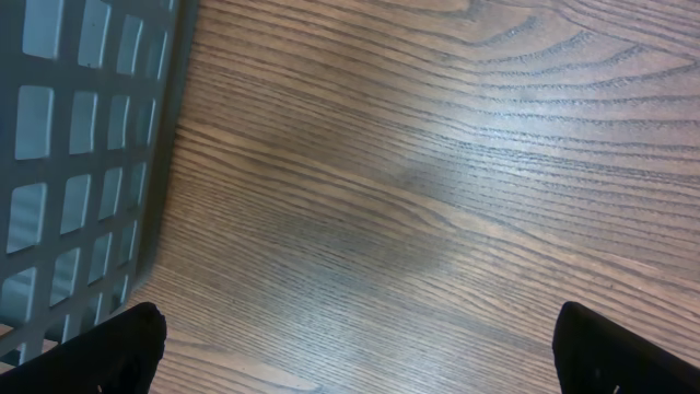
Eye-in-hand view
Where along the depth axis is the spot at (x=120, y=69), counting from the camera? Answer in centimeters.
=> 16.4 cm.
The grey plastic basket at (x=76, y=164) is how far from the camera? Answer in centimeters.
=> 14.8 cm.
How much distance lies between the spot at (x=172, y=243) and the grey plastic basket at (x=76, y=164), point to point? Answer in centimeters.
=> 12.5 cm.
